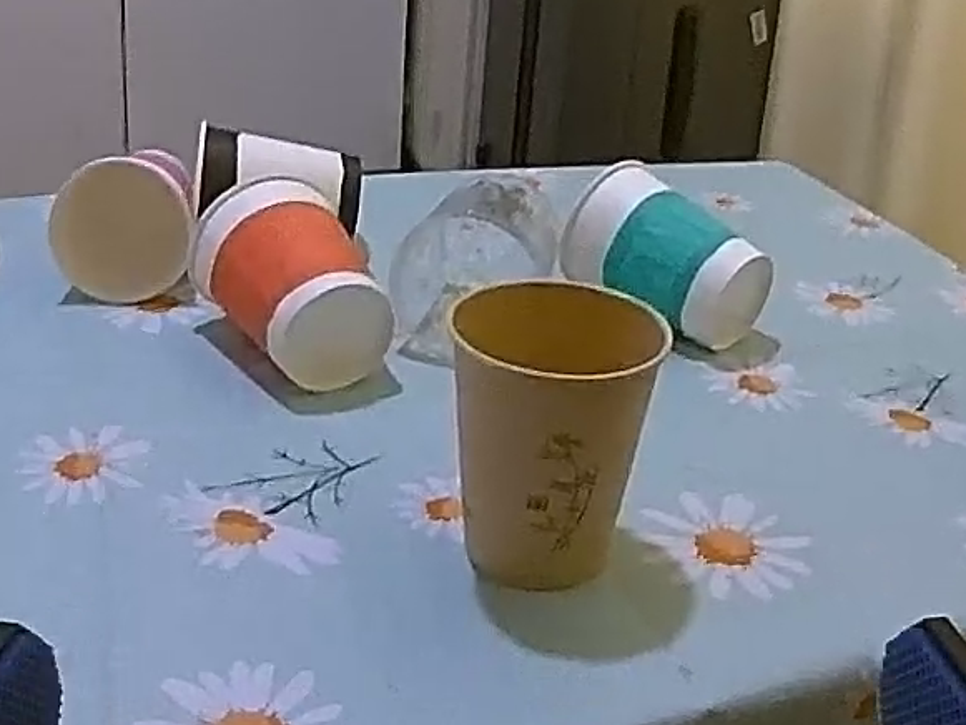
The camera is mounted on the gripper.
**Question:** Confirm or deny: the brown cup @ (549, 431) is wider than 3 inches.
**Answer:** No.

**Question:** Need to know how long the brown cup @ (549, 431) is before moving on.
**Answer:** Roughly 4.1 inches.

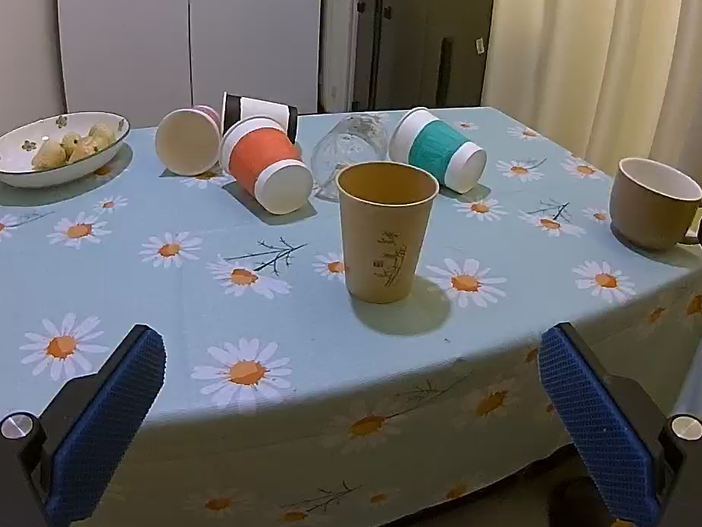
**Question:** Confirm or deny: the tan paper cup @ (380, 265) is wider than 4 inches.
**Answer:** No.

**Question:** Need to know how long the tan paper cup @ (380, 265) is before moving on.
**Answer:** Roughly 4.0 inches.

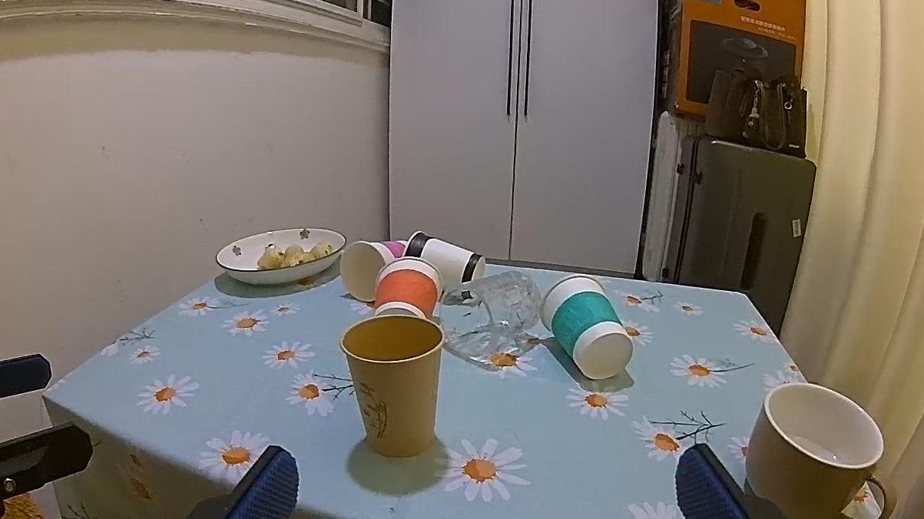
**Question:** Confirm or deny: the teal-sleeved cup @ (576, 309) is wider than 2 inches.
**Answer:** Yes.

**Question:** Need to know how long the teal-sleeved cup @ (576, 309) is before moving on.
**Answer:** Roughly 4.2 inches.

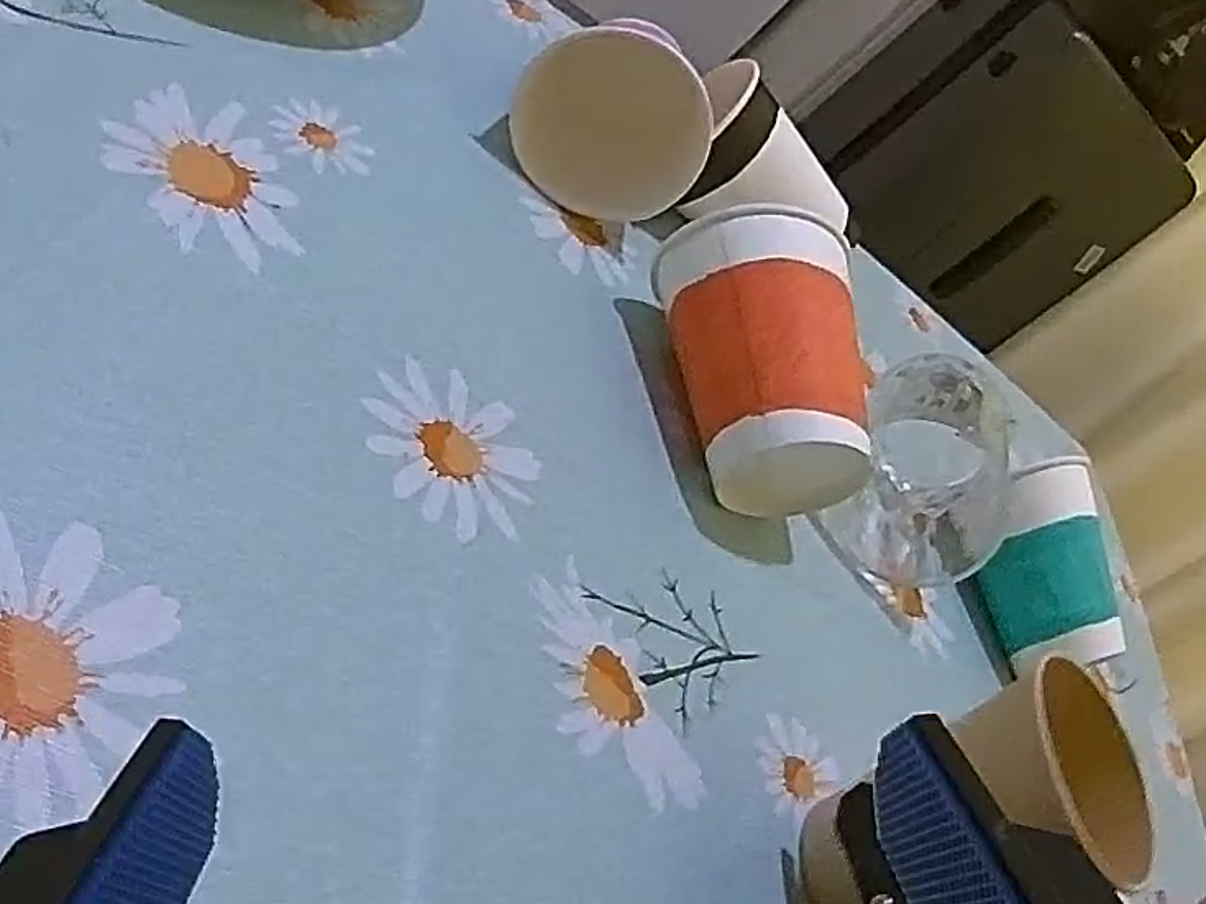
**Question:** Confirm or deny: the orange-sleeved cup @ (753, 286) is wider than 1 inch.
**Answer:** Yes.

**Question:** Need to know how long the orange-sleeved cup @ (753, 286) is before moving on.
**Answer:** Roughly 4.2 inches.

